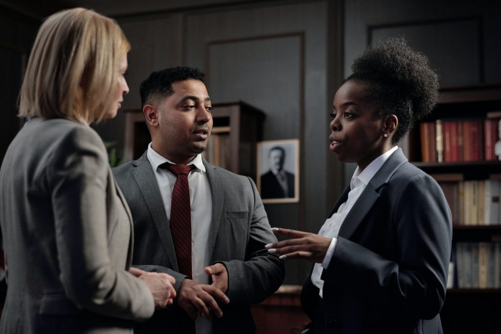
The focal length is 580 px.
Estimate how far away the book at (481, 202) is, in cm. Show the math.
Edges: (481, 180), (480, 224)
True size ≈ 27.7 cm
Apparent size = sqrt((481 - 480)^2 + (224 - 180)^2) = 44 px
Distance from the camera = focal length * true size / apparent size = 580 * 27.7 / 44 = 365.1 cm
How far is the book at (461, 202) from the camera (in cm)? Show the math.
Edges: (461, 181), (461, 224)
True size ≈ 27.6 cm
Apparent size = 224 - 181 = 43 px
Distance from the camera = focal length * true size / apparent size = 580 * 27.6 / 43 = 372.3 cm
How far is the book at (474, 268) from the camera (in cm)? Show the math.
Edges: (474, 243), (474, 287)
True size ≈ 28.2 cm
Apparent size = 287 - 243 = 44 px
Distance from the camera = focal length * true size / apparent size = 580 * 28.2 / 44 = 371.7 cm
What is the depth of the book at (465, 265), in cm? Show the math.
Edges: (464, 242), (464, 287)
True size ≈ 28.4 cm
Apparent size = 287 - 242 = 45 px
Distance from the camera = focal length * true size / apparent size = 580 * 28.4 / 45 = 366.0 cm
